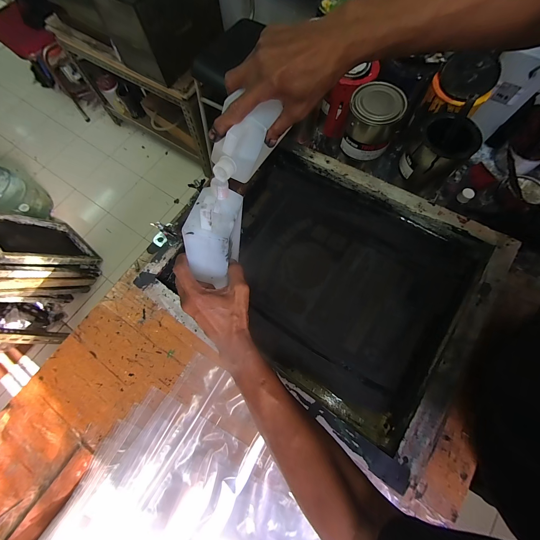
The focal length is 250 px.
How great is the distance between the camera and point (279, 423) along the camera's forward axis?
0.949 ft

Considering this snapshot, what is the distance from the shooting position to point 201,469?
17.11 inches

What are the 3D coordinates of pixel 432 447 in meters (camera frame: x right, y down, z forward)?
(0.280, 0.306, 0.434)

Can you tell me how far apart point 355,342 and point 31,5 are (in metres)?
2.121

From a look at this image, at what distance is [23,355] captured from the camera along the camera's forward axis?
1.199 m

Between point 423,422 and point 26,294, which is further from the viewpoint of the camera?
point 26,294

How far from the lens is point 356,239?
0.537 metres

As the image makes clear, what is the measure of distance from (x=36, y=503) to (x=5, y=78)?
2.300 metres

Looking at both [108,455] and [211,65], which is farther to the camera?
[211,65]

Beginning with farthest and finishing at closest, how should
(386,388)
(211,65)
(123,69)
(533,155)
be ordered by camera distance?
(123,69) > (211,65) > (533,155) > (386,388)

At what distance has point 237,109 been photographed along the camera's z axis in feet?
0.878

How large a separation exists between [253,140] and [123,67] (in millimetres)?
1203

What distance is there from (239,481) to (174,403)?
0.174 metres

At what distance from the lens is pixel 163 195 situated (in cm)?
145.8

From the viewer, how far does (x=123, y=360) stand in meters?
0.495

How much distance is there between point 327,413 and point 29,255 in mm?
1295

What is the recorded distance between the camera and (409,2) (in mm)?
231

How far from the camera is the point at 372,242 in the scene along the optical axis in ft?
1.738

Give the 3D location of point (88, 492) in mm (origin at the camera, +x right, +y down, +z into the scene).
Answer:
(-294, 361, 408)

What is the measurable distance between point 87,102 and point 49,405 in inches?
73.55

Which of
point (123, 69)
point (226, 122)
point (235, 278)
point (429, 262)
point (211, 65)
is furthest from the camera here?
point (123, 69)

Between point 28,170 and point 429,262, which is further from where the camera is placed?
point 28,170

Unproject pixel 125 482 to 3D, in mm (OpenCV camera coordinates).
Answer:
(-240, 352, 419)
